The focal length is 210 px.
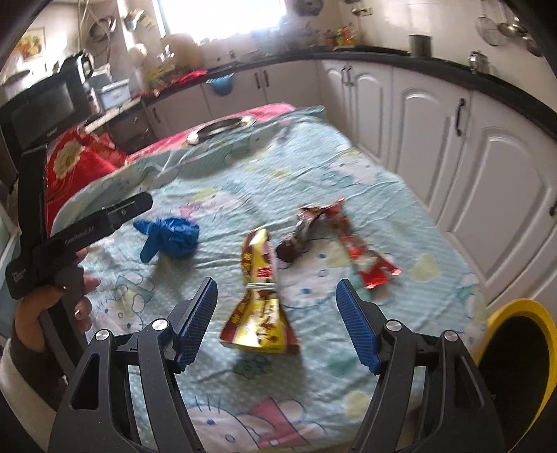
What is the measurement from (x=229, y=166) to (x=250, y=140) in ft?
0.245

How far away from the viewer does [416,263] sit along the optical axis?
0.589ft

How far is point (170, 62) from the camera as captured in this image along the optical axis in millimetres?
1210

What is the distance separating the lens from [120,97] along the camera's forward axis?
0.897 meters

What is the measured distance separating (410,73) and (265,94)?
105.4cm

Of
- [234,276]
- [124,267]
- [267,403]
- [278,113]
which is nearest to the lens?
[267,403]

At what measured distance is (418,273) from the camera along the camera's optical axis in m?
0.172

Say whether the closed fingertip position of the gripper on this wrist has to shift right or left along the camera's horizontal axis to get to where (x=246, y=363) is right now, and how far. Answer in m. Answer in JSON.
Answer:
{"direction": "left", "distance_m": 0.026}

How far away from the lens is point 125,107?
2.856ft

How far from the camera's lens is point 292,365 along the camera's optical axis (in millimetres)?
142

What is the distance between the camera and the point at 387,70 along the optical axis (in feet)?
2.055

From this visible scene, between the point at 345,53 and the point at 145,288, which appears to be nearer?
the point at 145,288

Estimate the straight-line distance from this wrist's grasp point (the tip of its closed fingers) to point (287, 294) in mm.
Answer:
63

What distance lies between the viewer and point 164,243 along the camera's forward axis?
0.734 ft

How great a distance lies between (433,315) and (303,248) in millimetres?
148

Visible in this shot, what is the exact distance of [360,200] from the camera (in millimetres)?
252

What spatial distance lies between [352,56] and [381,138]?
46.8cm

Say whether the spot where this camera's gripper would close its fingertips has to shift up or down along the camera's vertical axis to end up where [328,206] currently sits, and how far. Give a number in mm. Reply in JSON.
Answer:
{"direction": "up", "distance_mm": 62}

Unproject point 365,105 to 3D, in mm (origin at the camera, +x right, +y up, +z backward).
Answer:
(468, 654, -926)

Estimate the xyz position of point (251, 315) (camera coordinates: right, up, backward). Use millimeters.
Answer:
(-20, -66, -152)

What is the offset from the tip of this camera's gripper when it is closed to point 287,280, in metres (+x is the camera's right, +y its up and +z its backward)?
(0.008, -0.012, -0.069)

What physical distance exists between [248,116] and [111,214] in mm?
512

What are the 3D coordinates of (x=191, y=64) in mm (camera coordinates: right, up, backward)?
(-777, 1495, -1412)

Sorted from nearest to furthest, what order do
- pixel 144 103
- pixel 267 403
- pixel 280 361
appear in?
pixel 267 403 → pixel 280 361 → pixel 144 103

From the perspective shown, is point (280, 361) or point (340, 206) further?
point (340, 206)

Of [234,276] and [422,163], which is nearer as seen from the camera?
[234,276]

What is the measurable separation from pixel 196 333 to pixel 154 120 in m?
1.674
